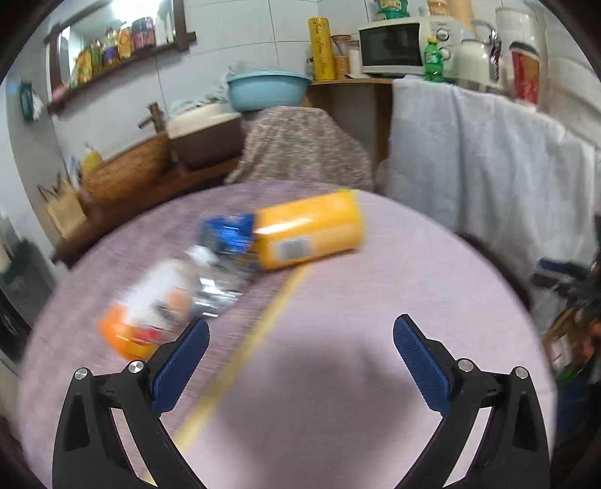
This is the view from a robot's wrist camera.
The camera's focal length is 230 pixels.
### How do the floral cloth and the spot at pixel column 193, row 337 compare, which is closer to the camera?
The closer one is the spot at pixel column 193, row 337.

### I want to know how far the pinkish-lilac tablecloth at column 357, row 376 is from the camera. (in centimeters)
The pinkish-lilac tablecloth at column 357, row 376 sits about 16 cm away.

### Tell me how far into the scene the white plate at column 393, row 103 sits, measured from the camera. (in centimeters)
This photo doesn't show any white plate.

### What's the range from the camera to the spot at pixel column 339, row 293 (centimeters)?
Estimated at 22 cm.

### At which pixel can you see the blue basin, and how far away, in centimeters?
column 269, row 90, 64 cm

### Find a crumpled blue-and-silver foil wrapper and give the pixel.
column 225, row 260

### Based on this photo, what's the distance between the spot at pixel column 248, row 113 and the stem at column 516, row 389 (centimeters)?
I can't find the stem in this picture.

